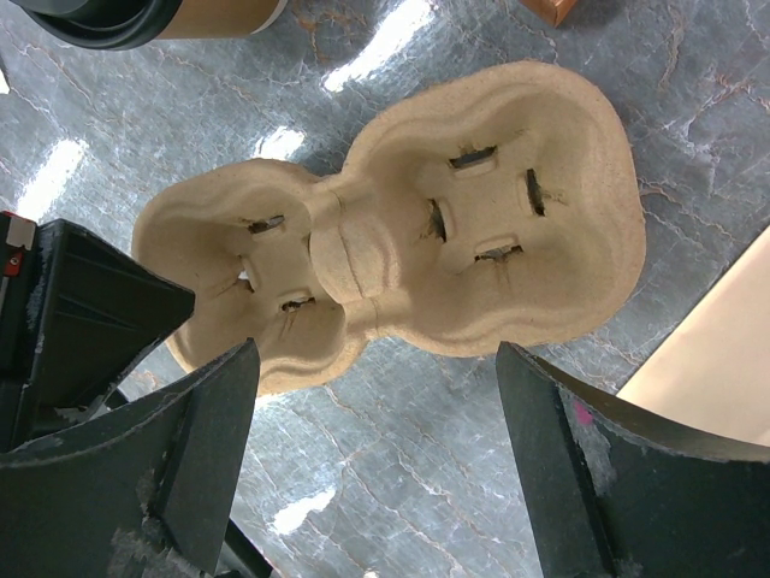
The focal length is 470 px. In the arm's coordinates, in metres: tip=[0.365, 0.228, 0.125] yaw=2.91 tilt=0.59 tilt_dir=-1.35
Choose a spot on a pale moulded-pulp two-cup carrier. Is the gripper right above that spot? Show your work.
Pale moulded-pulp two-cup carrier: at (481, 258)
Where the gripper would land: (418, 289)
Offset right in the image ≈ 0.024 m
Offset up in the image ≈ 0.007 m
Image right, in the arm's axes = (cos(yaw), sin(yaw)) = (cos(2.91), sin(2.91)) = (-0.973, 0.230)
Image up, in the arm's axes = (-sin(yaw), cos(yaw)) = (-0.230, -0.973)
Move = offset right × image right + offset up × image up = 0.024 × (-0.973, 0.230) + 0.007 × (-0.230, -0.973) = (-0.025, -0.001) m
Target = tip + move = (0.365, 0.228) + (-0.025, -0.001) = (0.340, 0.227) m
Length of the move = √((-0.025)² + (-0.001)²) = 0.025 m
Lined up (within 0.02 m)? 0.025 ≥ 0.02, so no
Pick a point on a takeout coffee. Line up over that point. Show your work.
Takeout coffee: at (114, 18)
Where the gripper would land: (418, 289)
Offset right in the image ≈ -0.092 m
Offset up in the image ≈ 0.103 m
Image right, in the arm's axes = (cos(yaw), sin(yaw)) = (cos(2.91), sin(2.91)) = (-0.973, 0.230)
Image up, in the arm's axes = (-sin(yaw), cos(yaw)) = (-0.230, -0.973)
Move = offset right × image right + offset up × image up = -0.092 × (-0.973, 0.230) + 0.103 × (-0.230, -0.973) = (0.066, -0.121) m
Target = tip + move = (0.365, 0.228) + (0.066, -0.121) = (0.431, 0.107) m
Length of the move = √(0.066² + (-0.121)²) = 0.138 m
Lined up already (within 0.02 m)? 0.138 ≥ 0.02, so no
